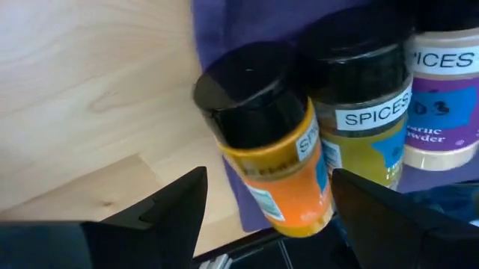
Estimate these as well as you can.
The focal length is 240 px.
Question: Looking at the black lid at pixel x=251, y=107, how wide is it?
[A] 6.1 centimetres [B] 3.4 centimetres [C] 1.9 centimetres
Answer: B

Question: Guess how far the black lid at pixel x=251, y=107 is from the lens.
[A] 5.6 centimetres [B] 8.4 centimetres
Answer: B

